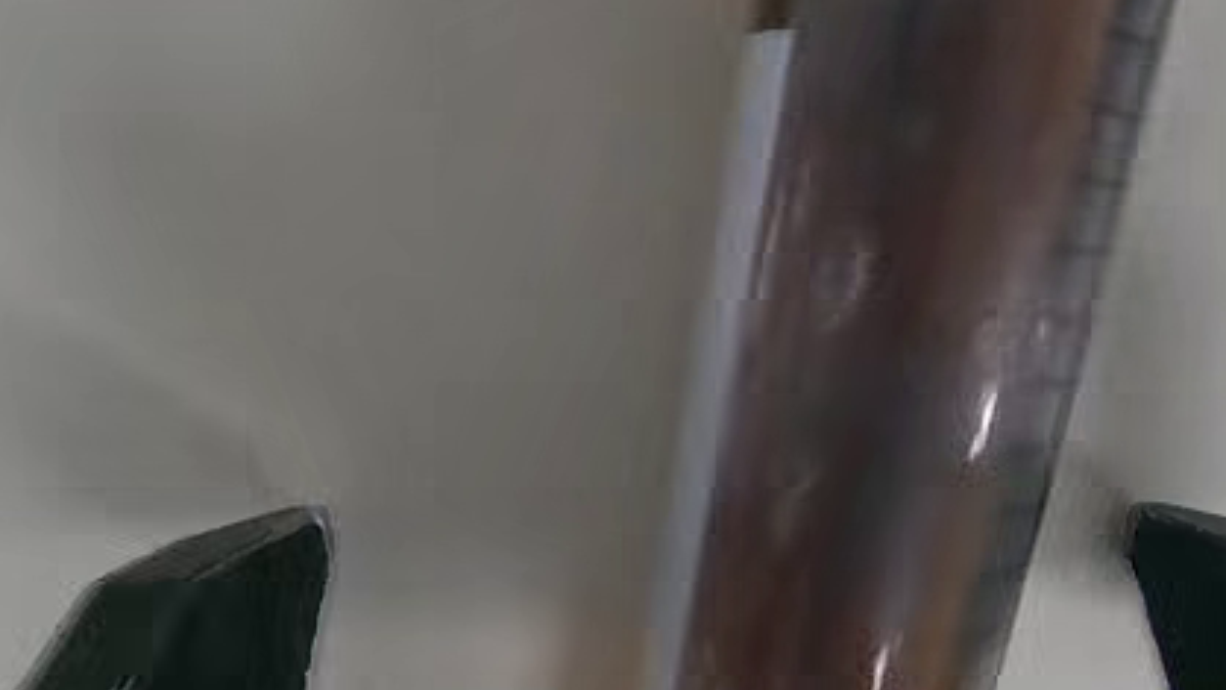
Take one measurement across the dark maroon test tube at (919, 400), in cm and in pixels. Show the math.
Real size: about 2.8 cm
Edges: (695, 369), (1069, 422)
Apparent size = sqrt((1069 - 695)^2 + (422 - 369)^2) = 378 px
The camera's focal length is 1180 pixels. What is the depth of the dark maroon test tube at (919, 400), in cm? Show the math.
Depth = focal length * real size / apparent size = 1180 * 2.8 / 378 = 8.7 cm
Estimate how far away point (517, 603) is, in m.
0.113
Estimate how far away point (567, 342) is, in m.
0.106
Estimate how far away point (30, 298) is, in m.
0.107
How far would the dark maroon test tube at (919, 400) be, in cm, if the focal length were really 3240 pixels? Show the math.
Depth = focal length * real size / apparent size = 3240 * 2.8 / 378 = 24.0 cm
